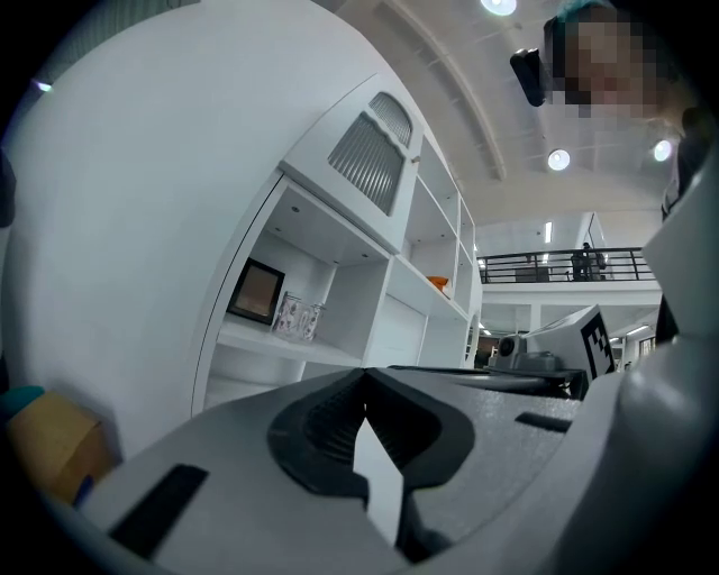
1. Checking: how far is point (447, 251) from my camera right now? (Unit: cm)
72 cm.
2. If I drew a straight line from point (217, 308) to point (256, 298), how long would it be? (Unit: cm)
It's about 22 cm.
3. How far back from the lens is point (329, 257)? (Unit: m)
The depth is 0.47 m.
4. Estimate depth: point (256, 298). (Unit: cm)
It's 38 cm away.
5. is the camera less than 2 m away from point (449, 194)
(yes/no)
yes
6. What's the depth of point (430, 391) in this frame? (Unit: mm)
I'd estimate 69 mm.
